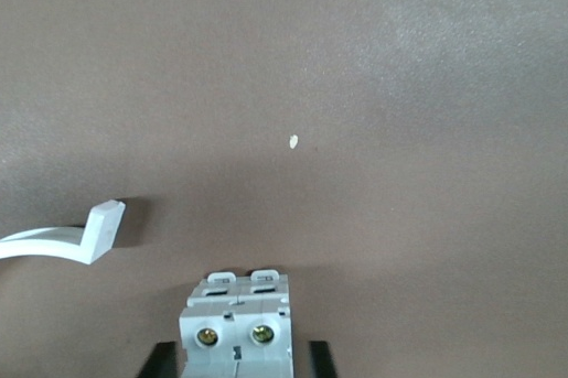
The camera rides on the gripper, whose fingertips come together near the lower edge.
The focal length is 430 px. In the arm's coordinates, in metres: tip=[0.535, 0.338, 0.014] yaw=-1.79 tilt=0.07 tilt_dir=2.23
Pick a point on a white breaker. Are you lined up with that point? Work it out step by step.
White breaker: pixel (236, 371)
Going straight down, the gripper lands at: (241, 361)
Gap right in the image ~ 0.002 m
Gap up in the image ~ 0.014 m, ignoring height (the point only appears below the landing spot because of the viewpoint)
Image right, in the arm's axes = (cos(yaw), sin(yaw)) = (cos(-1.79), sin(-1.79)) = (-0.217, -0.976)
Image up, in the arm's axes = (-sin(yaw), cos(yaw)) = (0.976, -0.217)
Move = gap right * image right + gap up * image up = 0.002 * (-0.217, -0.976) + 0.014 * (0.976, -0.217) = (0.013, -0.005) m
Goal = tip + move = (0.535, 0.338) + (0.013, -0.005) = (0.548, 0.333) m
Distance to move = sqrt(0.013**2 + (-0.005)**2) = 0.014 m
Lined up (within 0.02 m)? 0.014 < 0.02, so yes
